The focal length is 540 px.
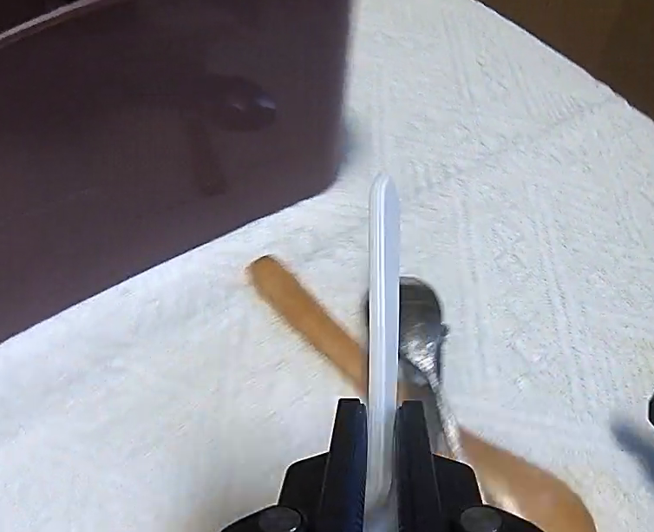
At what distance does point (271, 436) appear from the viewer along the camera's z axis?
0.159 meters

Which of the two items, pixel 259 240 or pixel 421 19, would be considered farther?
pixel 421 19

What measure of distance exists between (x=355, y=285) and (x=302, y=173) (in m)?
0.049

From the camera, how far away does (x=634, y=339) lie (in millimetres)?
178

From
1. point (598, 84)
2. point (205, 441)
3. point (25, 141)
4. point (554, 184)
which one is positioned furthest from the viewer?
point (598, 84)

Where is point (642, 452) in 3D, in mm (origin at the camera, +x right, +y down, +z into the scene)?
(106, 64, 151)

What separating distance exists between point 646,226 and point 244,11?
0.631 ft

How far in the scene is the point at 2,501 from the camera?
0.141m

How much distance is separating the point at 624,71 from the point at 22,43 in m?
0.860

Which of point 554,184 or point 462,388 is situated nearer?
point 462,388

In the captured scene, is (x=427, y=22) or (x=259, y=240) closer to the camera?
(x=259, y=240)

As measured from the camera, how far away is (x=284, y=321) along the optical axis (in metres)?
0.183

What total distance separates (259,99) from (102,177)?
5.6cm

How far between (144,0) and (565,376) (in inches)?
6.91

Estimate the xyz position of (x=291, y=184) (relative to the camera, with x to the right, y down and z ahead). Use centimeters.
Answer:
(-1.4, -3.2, 20.6)

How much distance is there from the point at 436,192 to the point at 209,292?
0.334 ft

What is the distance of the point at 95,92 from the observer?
13.2 centimetres

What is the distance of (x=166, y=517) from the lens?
143 millimetres

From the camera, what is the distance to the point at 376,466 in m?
0.123

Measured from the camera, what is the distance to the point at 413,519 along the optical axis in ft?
0.248

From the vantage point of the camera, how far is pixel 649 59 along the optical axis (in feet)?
2.161

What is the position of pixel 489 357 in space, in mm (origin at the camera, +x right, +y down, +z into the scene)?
(55, 31, 175)

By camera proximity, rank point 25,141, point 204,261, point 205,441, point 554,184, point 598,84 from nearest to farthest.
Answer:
point 25,141
point 205,441
point 204,261
point 554,184
point 598,84
